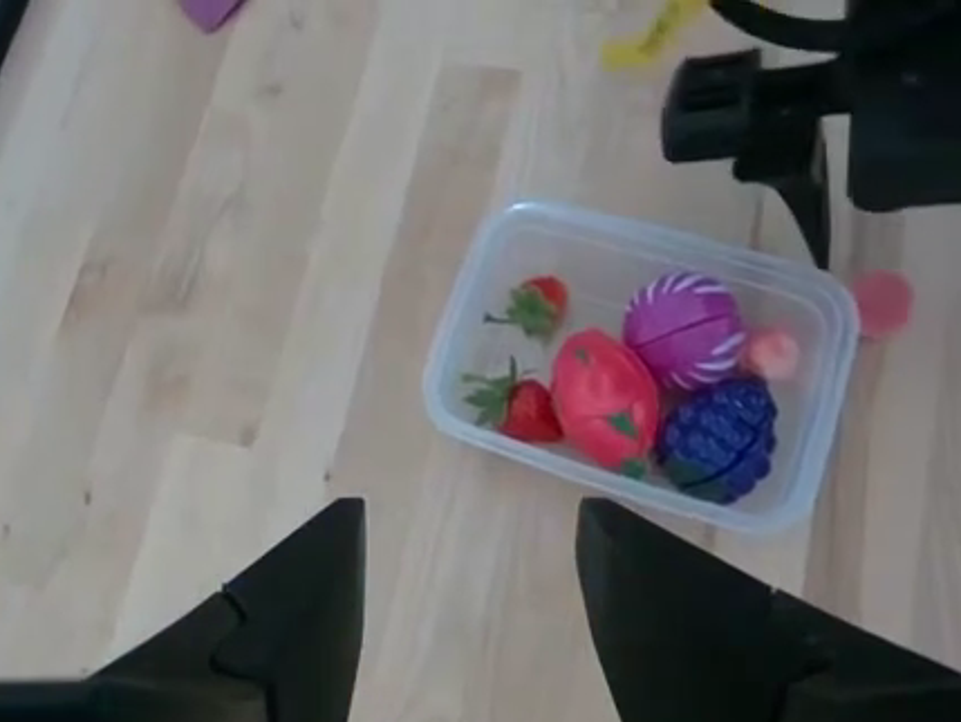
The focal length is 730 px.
Jaw opening for the striped purple-pink ball?
(A) 10 cm (B) 39 cm (C) 5 cm (D) 19 cm
-> (C)
Estimate the camera's range to the striped purple-pink ball.
(A) 32 cm (B) 50 cm (C) 21 cm (D) 78 cm
-> (A)
